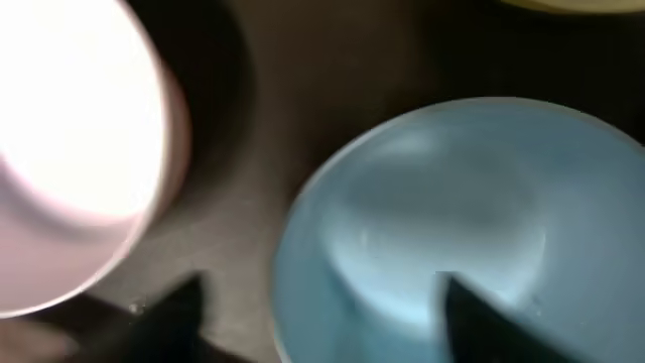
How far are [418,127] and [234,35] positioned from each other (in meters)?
0.089

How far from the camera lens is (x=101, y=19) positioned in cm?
13.9

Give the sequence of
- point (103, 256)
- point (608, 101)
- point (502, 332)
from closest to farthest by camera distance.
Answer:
point (502, 332), point (103, 256), point (608, 101)

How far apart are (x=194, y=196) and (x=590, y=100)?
0.183 metres

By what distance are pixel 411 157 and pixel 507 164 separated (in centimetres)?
3.9

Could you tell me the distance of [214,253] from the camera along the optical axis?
14.9cm

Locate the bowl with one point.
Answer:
(443, 203)

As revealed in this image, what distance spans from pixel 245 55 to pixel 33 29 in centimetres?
9.0

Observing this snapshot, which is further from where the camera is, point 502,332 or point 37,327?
point 37,327

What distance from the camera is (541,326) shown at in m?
0.135

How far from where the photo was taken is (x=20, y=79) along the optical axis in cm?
13.8

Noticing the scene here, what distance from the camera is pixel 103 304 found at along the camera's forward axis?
0.150 meters

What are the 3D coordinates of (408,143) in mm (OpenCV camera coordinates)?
(37, -15, 137)

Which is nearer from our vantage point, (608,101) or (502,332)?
(502,332)

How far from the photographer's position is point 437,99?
144 mm

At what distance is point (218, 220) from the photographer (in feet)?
0.485

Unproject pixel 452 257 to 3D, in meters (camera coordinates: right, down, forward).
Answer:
(0.059, 0.034, 0.145)

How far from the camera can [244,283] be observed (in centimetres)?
15.0
